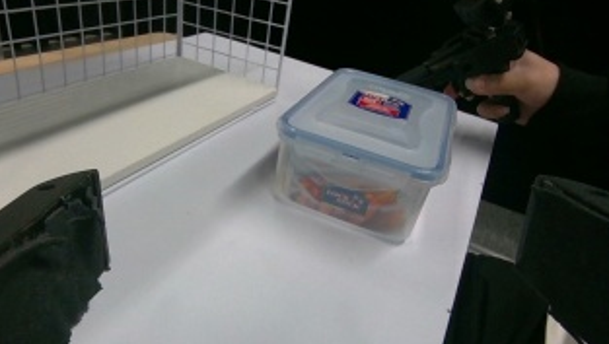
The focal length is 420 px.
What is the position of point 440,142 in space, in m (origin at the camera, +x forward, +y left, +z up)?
(0.330, -0.103, 0.022)

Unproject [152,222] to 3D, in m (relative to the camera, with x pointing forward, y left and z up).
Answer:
(0.288, 0.106, -0.035)

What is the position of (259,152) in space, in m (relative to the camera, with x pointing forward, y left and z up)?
(0.404, 0.044, 0.019)

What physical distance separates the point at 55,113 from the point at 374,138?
282 millimetres

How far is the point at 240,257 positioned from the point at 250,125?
205 mm

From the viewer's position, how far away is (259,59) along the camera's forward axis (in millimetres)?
667

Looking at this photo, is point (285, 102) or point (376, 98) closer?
point (376, 98)

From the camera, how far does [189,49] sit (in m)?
0.638

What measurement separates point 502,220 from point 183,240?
143.1 cm

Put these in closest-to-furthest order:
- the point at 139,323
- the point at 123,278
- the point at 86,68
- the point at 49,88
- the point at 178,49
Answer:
the point at 139,323, the point at 123,278, the point at 49,88, the point at 86,68, the point at 178,49

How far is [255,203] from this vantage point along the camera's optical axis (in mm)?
331

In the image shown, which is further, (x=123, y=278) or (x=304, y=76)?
(x=304, y=76)

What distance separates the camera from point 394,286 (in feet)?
0.922

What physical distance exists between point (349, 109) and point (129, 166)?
18.2 centimetres

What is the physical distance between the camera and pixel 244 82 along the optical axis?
0.518 m

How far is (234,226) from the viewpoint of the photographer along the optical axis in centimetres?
30.3

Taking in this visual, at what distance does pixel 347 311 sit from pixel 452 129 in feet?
0.609

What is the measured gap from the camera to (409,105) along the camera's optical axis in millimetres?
385

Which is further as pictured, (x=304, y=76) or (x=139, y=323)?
(x=304, y=76)

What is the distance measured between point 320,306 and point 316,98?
18.0cm

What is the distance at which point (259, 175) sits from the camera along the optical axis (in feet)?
1.207

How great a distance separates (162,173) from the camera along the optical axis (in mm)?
341

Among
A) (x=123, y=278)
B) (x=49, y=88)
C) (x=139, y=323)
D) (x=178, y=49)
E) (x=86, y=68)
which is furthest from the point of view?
(x=178, y=49)
